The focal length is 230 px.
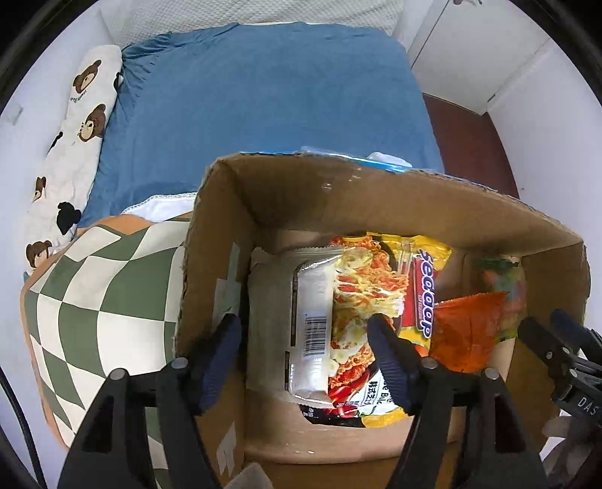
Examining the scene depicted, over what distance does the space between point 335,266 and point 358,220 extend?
0.110 ft

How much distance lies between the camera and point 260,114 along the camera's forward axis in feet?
1.860

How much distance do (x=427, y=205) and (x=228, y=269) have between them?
11.9 centimetres

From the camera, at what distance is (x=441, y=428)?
1.66 inches

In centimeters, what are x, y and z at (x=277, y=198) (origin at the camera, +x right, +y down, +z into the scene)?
(-1.4, -3.2, 12.5)

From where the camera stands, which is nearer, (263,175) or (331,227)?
(263,175)

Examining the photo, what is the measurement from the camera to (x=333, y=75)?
59.7 cm

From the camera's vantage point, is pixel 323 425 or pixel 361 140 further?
pixel 361 140

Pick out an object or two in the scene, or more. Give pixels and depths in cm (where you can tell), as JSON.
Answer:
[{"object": "yellow-red Sedaap noodle pack", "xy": [380, 301], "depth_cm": 14.8}, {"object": "open cardboard box", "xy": [286, 196], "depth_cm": 12.2}, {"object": "bear-print pillow", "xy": [75, 124]}, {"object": "orange snack bag", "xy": [467, 327], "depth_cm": 14.2}, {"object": "white wrapped packet", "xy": [310, 331], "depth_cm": 13.7}, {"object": "green checkered blanket", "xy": [102, 286]}]

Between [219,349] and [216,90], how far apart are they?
792 mm

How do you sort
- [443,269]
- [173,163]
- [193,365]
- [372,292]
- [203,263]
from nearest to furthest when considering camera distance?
[193,365] < [203,263] < [372,292] < [443,269] < [173,163]

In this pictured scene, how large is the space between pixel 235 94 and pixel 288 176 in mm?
698

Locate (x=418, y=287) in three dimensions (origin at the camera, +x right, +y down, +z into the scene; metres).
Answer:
(0.083, 0.023, 0.151)

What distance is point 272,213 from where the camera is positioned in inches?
5.95

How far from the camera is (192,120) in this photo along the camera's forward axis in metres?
0.558

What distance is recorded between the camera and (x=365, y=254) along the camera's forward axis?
156 mm

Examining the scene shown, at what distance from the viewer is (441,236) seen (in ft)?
0.528

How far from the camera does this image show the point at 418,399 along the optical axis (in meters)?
0.061
